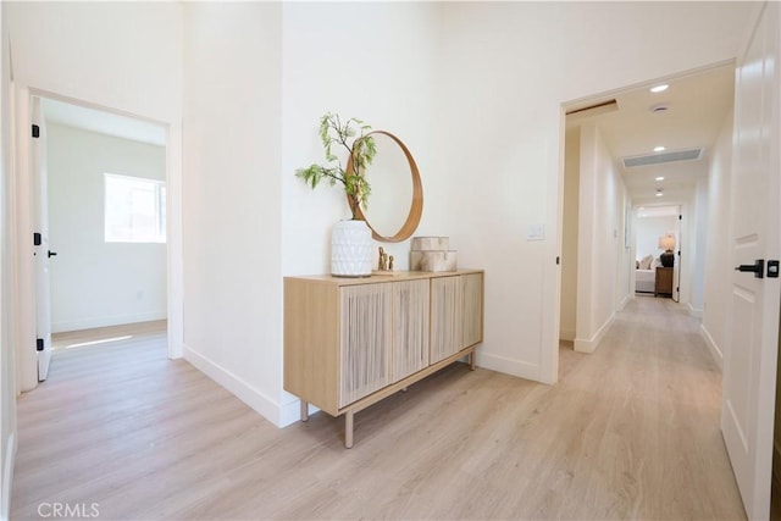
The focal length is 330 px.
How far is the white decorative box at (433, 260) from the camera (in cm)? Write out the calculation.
Edges: (410, 261), (456, 261)
Real size ≈ 34.4 cm
Apparent size = 456 - 410 = 46 px
Distance from the camera = focal length * real size / apparent size = 330 * 34.4 / 46 = 246.8 cm
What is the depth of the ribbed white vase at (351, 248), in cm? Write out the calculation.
Edges: (352, 219), (352, 277)
Real size ≈ 31.6 cm
Apparent size = 277 - 219 = 58 px
Distance from the camera = focal length * real size / apparent size = 330 * 31.6 / 58 = 179.8 cm
